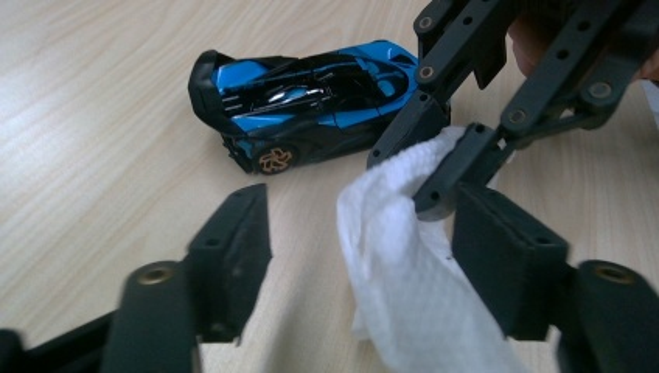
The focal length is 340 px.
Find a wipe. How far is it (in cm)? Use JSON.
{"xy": [425, 319], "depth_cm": 8.2}
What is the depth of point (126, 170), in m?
0.169
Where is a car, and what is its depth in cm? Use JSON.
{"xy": [299, 111], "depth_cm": 16.8}
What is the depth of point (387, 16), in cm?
28.8
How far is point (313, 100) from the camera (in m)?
0.171
